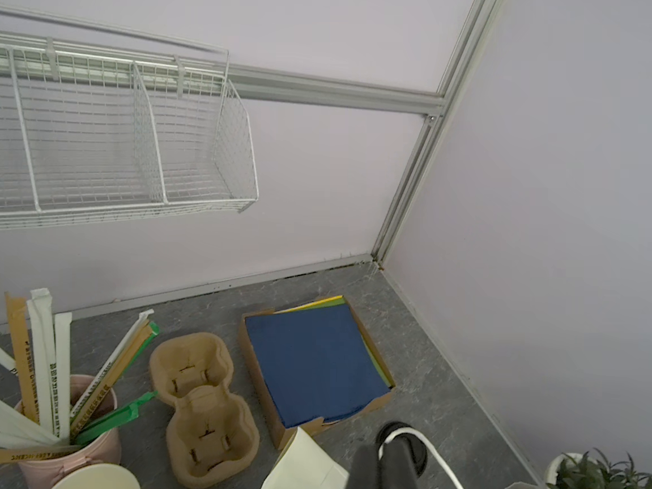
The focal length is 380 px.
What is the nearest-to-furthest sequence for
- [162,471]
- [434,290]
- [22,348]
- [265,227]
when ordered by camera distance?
[22,348] → [162,471] → [265,227] → [434,290]

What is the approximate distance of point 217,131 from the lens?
0.592 meters

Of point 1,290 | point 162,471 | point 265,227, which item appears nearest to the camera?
point 162,471

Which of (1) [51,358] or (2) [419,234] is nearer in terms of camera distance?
(1) [51,358]

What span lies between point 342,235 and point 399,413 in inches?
15.76

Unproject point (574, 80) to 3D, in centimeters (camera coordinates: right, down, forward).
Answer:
(39.9, -24.7, 57.1)

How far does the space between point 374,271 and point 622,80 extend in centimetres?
60.1

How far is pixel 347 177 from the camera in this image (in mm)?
804

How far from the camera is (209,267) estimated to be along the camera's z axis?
782 millimetres

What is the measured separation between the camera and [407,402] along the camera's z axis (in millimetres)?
693

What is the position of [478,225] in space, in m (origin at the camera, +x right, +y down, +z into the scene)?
(0.316, -0.037, 0.749)

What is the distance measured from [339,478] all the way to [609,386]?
1.676 ft

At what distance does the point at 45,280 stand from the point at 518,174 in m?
0.797

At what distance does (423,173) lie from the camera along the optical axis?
0.857 meters

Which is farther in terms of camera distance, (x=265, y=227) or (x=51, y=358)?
(x=265, y=227)

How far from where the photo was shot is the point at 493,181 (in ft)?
2.330

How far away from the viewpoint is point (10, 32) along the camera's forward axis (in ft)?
1.417

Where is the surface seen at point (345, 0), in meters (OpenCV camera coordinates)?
(0.033, -0.336, 0.570)

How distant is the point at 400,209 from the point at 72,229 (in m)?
0.633

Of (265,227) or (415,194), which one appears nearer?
(265,227)

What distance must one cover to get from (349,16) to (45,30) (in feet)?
1.238

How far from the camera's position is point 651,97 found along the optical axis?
0.486 metres

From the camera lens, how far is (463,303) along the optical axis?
2.632 ft
